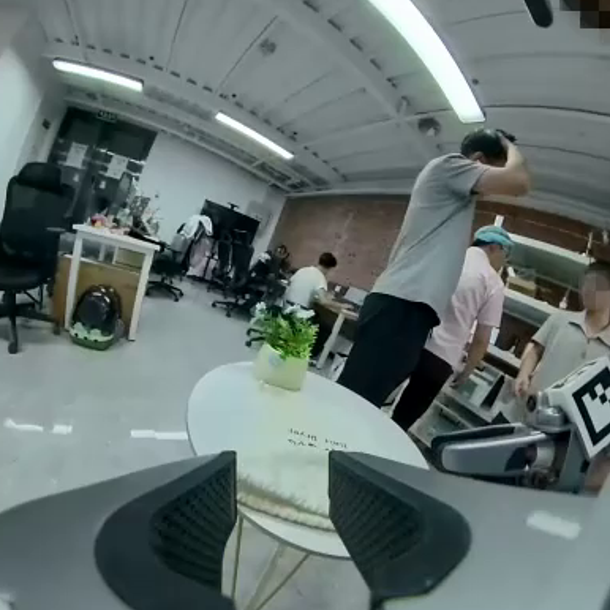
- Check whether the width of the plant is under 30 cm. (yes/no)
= yes
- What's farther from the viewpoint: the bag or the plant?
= bag
